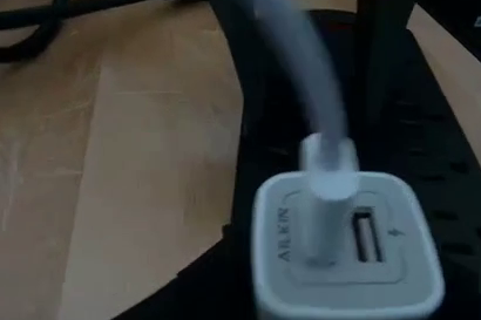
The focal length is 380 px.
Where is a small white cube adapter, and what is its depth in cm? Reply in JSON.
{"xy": [361, 263], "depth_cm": 7.2}
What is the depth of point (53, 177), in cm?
16.1
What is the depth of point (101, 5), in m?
0.253
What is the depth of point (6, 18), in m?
0.204
